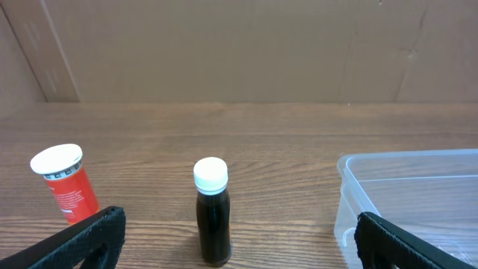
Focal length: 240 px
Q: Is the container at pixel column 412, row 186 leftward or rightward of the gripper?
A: right
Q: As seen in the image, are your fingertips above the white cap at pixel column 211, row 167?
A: no
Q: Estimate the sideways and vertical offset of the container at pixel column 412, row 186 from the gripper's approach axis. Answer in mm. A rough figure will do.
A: right by 190 and down by 94
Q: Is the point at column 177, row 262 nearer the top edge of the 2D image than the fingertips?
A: no
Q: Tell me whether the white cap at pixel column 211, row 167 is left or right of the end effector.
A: left
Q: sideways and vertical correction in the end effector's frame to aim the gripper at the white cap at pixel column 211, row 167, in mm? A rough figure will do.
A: left by 24 and down by 47
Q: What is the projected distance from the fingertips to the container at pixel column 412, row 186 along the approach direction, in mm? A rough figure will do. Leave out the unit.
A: 142
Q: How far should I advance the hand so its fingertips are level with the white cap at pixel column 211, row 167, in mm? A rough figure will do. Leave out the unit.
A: 110
